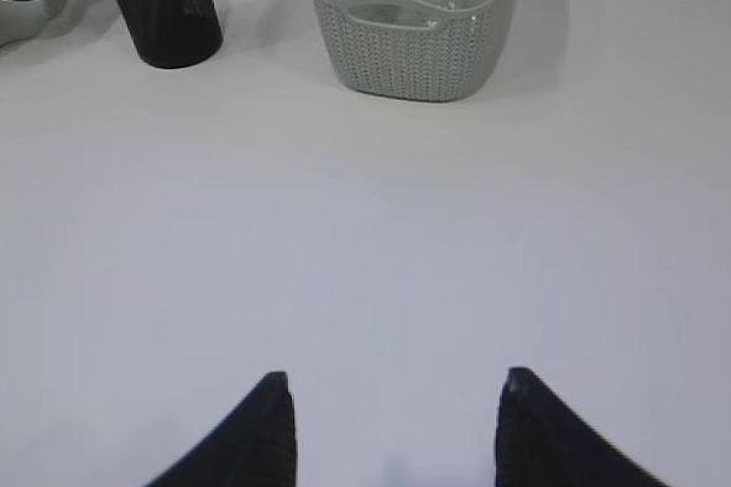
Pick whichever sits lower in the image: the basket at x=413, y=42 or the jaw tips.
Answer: The jaw tips are lower in the image.
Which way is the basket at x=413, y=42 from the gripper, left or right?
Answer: Looks like right.
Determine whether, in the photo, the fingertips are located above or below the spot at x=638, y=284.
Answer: In the photo, the fingertips are below the spot at x=638, y=284.
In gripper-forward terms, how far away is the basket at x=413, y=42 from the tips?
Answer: Looks like 39.2 cm.
